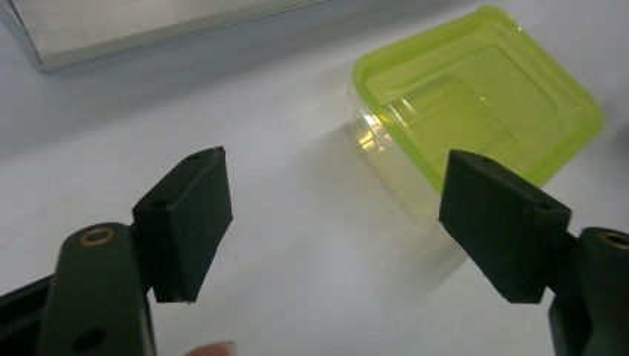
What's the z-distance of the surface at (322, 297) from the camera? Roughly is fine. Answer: Approx. 0.16 meters
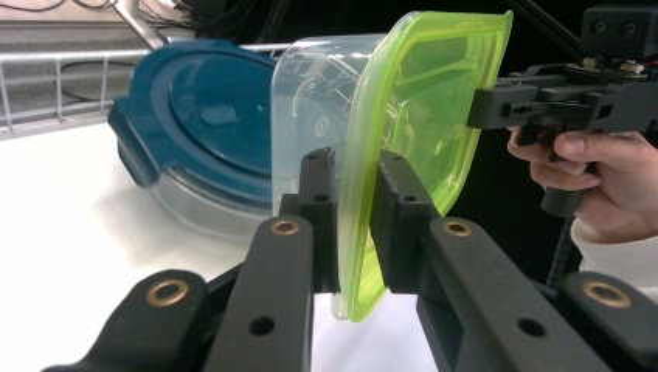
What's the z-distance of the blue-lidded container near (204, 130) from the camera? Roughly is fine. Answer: Approx. 0.18 meters
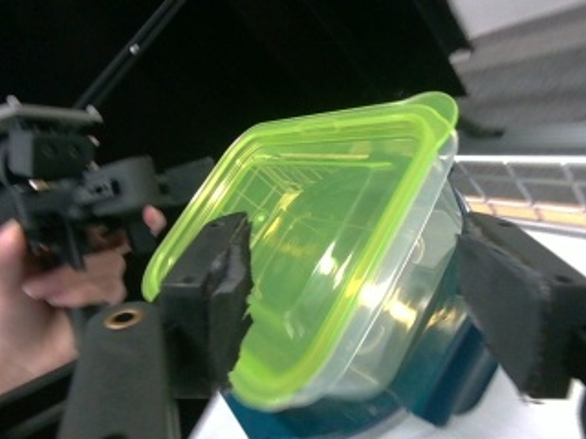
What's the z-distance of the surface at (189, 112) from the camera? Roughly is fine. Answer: Approx. 1.17 meters
